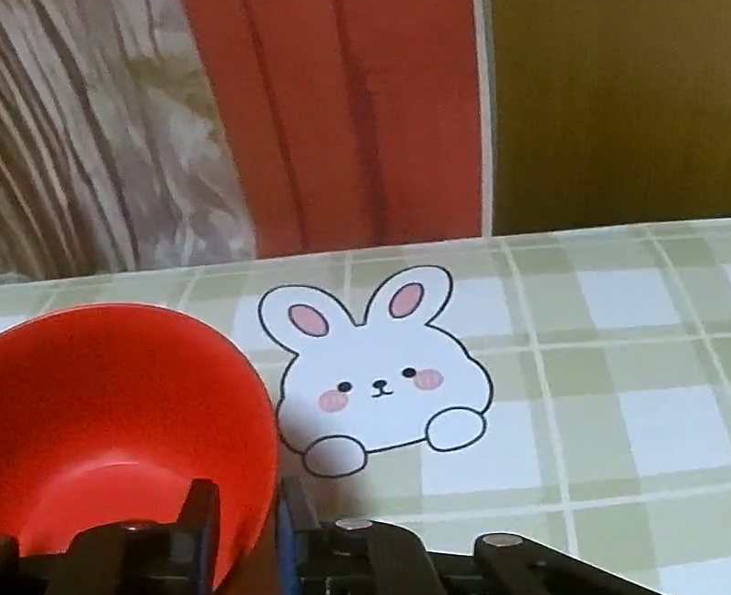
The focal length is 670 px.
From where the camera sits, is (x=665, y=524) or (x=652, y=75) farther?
(x=652, y=75)

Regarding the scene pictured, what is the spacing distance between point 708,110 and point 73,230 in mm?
312

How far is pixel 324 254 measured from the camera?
29.3 cm

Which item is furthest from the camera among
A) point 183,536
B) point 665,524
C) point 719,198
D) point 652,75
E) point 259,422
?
point 719,198

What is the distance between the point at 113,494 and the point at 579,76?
9.23 inches

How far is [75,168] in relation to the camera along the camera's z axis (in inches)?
11.21

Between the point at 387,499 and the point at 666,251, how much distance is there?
0.518ft

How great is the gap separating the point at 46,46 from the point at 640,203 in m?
0.272

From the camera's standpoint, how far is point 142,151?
27.8 centimetres

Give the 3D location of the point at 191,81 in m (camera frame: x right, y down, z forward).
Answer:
(-0.066, -0.085, 0.253)

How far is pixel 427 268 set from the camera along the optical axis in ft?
0.886

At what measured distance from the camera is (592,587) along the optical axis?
7.6 cm

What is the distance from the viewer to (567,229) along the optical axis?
1.023ft

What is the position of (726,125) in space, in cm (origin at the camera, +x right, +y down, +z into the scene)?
(17.7, -8.2, 29.0)

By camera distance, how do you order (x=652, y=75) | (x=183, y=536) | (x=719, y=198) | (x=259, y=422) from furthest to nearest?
(x=719, y=198) → (x=652, y=75) → (x=259, y=422) → (x=183, y=536)

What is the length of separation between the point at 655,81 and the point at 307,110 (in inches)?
6.07

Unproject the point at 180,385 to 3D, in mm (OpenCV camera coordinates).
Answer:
(-47, 23, 170)

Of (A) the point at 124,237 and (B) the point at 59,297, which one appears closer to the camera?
(B) the point at 59,297

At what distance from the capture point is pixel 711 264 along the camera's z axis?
255 mm

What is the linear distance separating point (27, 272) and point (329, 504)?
23.1 cm

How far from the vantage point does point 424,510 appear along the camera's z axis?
7.46 inches

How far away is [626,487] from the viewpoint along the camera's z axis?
187mm

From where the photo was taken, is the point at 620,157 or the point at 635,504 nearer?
the point at 635,504
